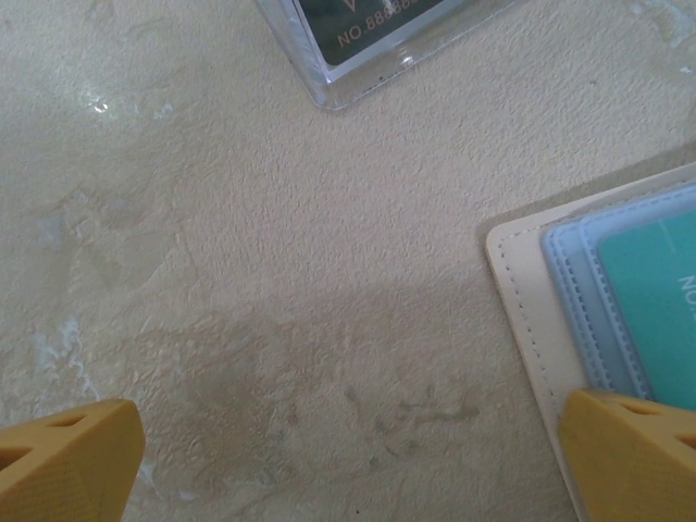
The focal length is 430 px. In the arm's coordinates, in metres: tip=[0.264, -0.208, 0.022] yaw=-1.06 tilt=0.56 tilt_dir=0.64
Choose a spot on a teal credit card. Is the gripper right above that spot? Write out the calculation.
Teal credit card: at (648, 260)
Going straight down, the gripper lands at: (350, 404)
Gap right in the picture ~ 0.063 m
Gap up in the picture ~ 0.033 m
Picture right, in the arm's axes = (cos(yaw), sin(yaw)) = (cos(-1.06), sin(-1.06)) = (0.489, -0.872)
Picture up, in the arm's axes = (-sin(yaw), cos(yaw)) = (0.872, 0.489)
Move = gap right * picture right + gap up * picture up = 0.063 * (0.489, -0.872) + 0.033 * (0.872, 0.489) = (0.060, -0.039) m
Target = tip + move = (0.264, -0.208) + (0.060, -0.039) = (0.324, -0.247) m
Distance to move = sqrt(0.060**2 + (-0.039)**2) = 0.072 m
Lined up (within 0.02 m)? 0.072 >= 0.02, so no
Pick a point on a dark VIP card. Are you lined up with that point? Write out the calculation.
Dark VIP card: at (346, 26)
Going straight down, the gripper lands at: (350, 404)
Gap right in the picture ~ 0.000 m
Gap up in the picture ~ 0.084 m
Picture right, in the arm's axes = (cos(yaw), sin(yaw)) = (cos(-1.06), sin(-1.06)) = (0.489, -0.872)
Picture up, in the arm's axes = (-sin(yaw), cos(yaw)) = (0.872, 0.489)
Move = gap right * picture right + gap up * picture up = 0.000 * (0.489, -0.872) + 0.084 * (0.872, 0.489) = (0.073, 0.041) m
Target = tip + move = (0.264, -0.208) + (0.073, 0.041) = (0.337, -0.167) m
Distance to move = sqrt(0.073**2 + 0.041**2) = 0.084 m
Lined up (within 0.02 m)? 0.084 >= 0.02, so no
